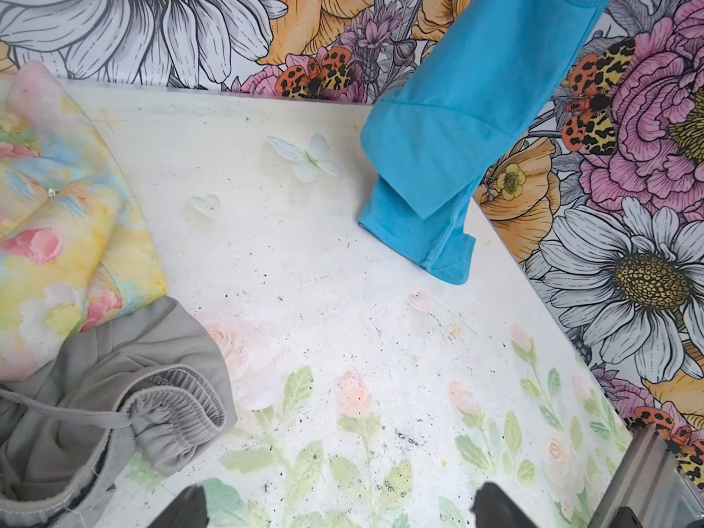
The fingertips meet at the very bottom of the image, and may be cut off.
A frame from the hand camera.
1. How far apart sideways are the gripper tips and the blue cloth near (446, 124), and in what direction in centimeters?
right 12.6 cm
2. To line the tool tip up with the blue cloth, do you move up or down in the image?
up
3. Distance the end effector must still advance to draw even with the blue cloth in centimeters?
about 39.7 cm
